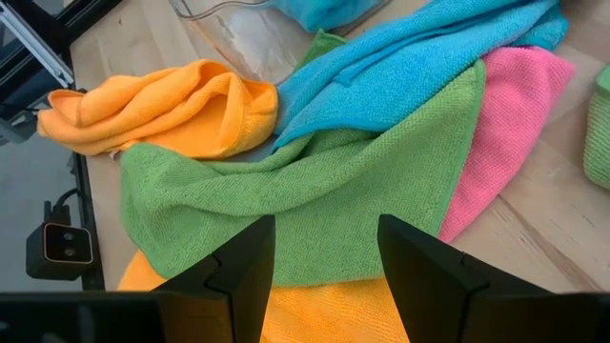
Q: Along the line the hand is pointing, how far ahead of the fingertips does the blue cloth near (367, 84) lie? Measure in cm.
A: 12.4 cm
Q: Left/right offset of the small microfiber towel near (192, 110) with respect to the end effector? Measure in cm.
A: Left by 12.3 cm
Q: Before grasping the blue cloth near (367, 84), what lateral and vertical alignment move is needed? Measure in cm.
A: Right by 3.5 cm and up by 3.8 cm
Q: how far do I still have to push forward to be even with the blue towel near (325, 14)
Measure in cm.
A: 24.4 cm
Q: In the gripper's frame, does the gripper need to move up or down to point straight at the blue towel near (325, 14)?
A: Up
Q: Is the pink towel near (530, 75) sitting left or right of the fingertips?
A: Right
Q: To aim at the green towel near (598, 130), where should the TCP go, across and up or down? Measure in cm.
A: Right by 16.6 cm and up by 1.6 cm
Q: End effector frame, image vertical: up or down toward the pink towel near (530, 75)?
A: Up
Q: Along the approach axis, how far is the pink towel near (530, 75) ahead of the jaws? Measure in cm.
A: 10.4 cm
